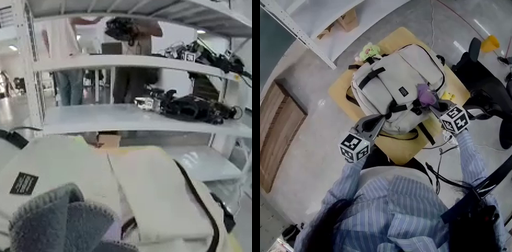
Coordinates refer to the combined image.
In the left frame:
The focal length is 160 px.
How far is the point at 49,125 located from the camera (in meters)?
0.959

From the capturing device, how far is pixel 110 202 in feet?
0.660

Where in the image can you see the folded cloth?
(55, 234)

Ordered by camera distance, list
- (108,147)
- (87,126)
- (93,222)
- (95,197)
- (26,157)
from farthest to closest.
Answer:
1. (108,147)
2. (87,126)
3. (26,157)
4. (95,197)
5. (93,222)

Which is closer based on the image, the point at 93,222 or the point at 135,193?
the point at 93,222

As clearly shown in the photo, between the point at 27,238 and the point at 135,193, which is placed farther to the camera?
the point at 135,193

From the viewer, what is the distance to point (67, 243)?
2.49 inches

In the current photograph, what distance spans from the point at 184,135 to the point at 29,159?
7.055ft

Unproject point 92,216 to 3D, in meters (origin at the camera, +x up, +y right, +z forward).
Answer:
(-0.046, -0.015, 0.078)

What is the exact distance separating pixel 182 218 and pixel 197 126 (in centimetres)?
123.1

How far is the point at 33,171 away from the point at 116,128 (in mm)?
906

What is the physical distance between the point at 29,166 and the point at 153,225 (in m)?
0.189

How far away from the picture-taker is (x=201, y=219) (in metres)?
0.194

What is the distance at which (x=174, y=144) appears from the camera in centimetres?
211.5

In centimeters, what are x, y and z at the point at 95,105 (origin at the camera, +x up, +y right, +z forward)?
(18.0, -25.0, 150.8)

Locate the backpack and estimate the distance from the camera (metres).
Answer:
(60, 169), 0.236 metres

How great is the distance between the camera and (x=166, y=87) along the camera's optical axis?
4676mm

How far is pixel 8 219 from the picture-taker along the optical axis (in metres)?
0.124

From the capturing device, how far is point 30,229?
2.10 inches
